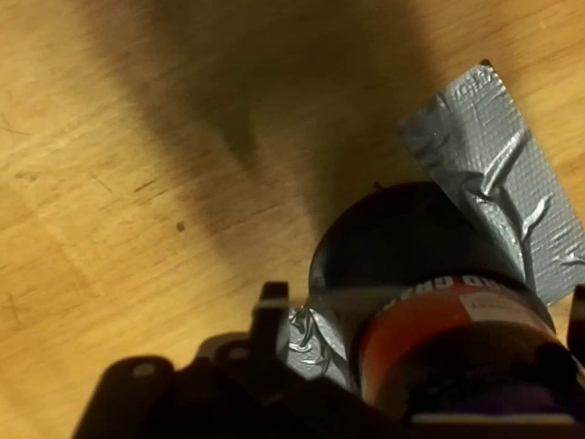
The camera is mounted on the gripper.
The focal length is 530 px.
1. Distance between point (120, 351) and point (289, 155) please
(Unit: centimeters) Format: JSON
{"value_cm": 13.4}
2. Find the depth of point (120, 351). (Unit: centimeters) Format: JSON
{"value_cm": 27.6}
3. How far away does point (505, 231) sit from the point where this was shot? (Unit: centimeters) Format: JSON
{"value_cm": 25.0}
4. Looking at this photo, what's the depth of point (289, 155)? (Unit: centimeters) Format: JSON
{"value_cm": 24.0}
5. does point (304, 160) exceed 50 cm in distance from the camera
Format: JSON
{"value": false}
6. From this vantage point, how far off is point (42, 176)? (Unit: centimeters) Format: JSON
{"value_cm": 24.4}
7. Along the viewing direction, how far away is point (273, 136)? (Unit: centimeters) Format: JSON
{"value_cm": 23.7}
